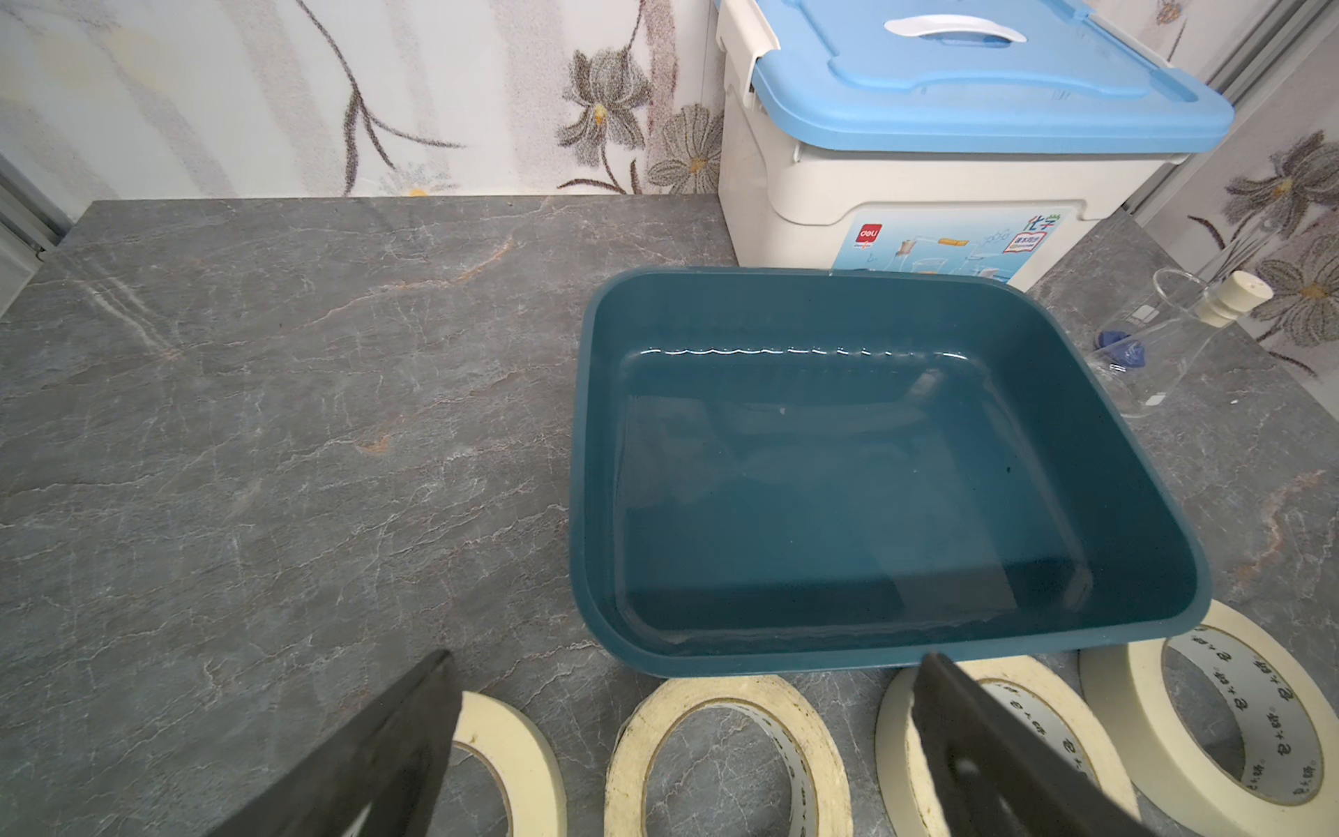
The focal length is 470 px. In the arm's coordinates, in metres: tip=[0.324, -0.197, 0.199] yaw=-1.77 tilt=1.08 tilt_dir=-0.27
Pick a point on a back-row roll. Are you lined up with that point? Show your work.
Back-row roll: pixel (638, 740)
Spot straight below the gripper: (640, 724)
Offset right in the image ≈ 0.000 m
Offset up in the image ≈ -0.006 m
Image right, in the arm's axes = (cos(yaw), sin(yaw)) = (cos(-1.77), sin(-1.77)) = (-0.198, -0.980)
Image up, in the arm's axes = (-sin(yaw), cos(yaw)) = (0.980, -0.198)
Move = offset right × image right + offset up × image up = 0.000 × (-0.198, -0.980) + (-0.006) × (0.980, -0.198) = (-0.006, 0.001) m
Goal = tip + move = (0.324, -0.197) + (-0.006, 0.001) = (0.318, -0.196) m
Length of the move = √((-0.006)² + 0.001²) = 0.006 m
Lined up (within 0.02 m)? 0.006 < 0.02, so yes
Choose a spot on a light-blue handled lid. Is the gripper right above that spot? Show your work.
Light-blue handled lid: pixel (941, 94)
Spot straight below the gripper: (640, 724)
Offset right in the image ≈ 0.161 m
Offset up in the image ≈ 0.297 m
Image right, in the arm's axes = (cos(yaw), sin(yaw)) = (cos(-1.77), sin(-1.77)) = (-0.198, -0.980)
Image up, in the arm's axes = (-sin(yaw), cos(yaw)) = (0.980, -0.198)
Move = offset right × image right + offset up × image up = 0.161 × (-0.198, -0.980) + 0.297 × (0.980, -0.198) = (0.259, -0.217) m
Goal = tip + move = (0.324, -0.197) + (0.259, -0.217) = (0.583, -0.414) m
Length of the move = √(0.259² + (-0.217)²) = 0.338 m
Lined up (within 0.02 m)? 0.338 ≥ 0.02, so no
